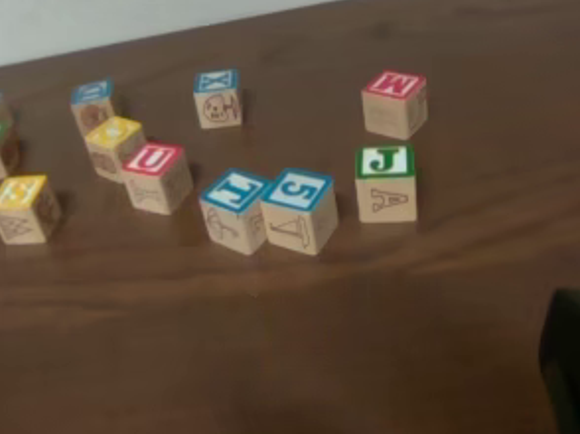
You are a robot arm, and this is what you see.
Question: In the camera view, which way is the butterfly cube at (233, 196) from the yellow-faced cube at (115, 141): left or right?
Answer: right

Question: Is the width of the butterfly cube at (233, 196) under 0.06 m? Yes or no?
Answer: yes

